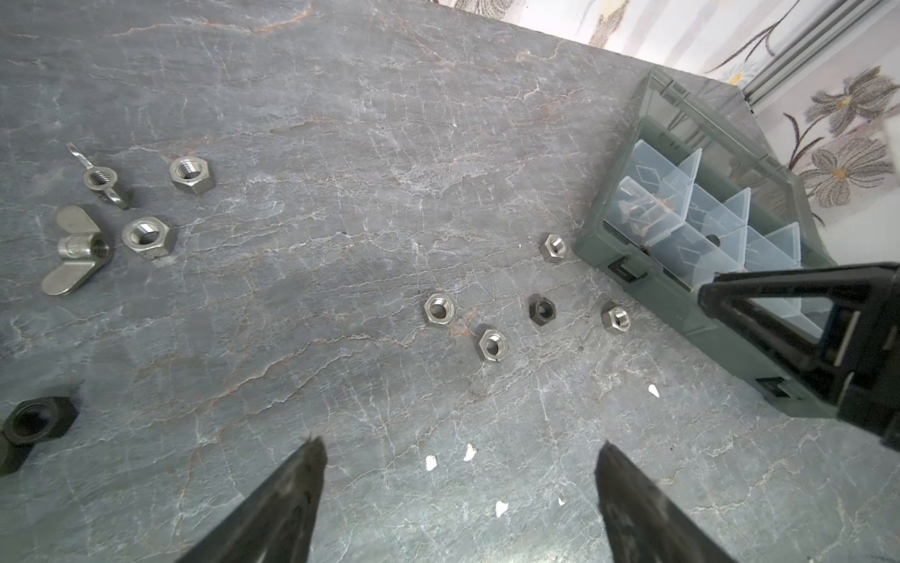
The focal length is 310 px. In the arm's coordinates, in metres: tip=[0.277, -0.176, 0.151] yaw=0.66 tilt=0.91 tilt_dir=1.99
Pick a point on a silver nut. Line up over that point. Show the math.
Silver nut: pixel (148, 235)
Where the gripper would land: (394, 439)
Gap right in the picture ≈ -0.181 m
Gap up in the picture ≈ 0.123 m
Picture right, in the arm's axes = (cos(yaw), sin(yaw)) = (cos(0.66), sin(0.66)) = (0.790, 0.613)
Picture up, in the arm's axes = (-sin(yaw), cos(yaw)) = (-0.613, 0.790)
Move = gap right × picture right + gap up × picture up = -0.181 × (0.790, 0.613) + 0.123 × (-0.613, 0.790) = (-0.218, -0.014) m
Target = tip + move = (0.277, -0.176) + (-0.218, -0.014) = (0.059, -0.190) m
Length of the move = √((-0.218)² + (-0.014)²) = 0.218 m
Lined up to begin with (within 0.02 m)? 0.218 ≥ 0.02, so no
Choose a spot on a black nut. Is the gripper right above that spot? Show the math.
Black nut: pixel (542, 309)
Where the gripper would land: (394, 439)
Gap right in the picture ≈ 0.128 m
Gap up in the picture ≈ 0.101 m
Picture right, in the arm's axes = (cos(yaw), sin(yaw)) = (cos(0.66), sin(0.66)) = (0.790, 0.613)
Picture up, in the arm's axes = (-sin(yaw), cos(yaw)) = (-0.613, 0.790)
Move = gap right × picture right + gap up × picture up = 0.128 × (0.790, 0.613) + 0.101 × (-0.613, 0.790) = (0.039, 0.158) m
Target = tip + move = (0.277, -0.176) + (0.039, 0.158) = (0.316, -0.018) m
Length of the move = √(0.039² + 0.158²) = 0.163 m
Lined up (within 0.02 m)? 0.163 ≥ 0.02, so no
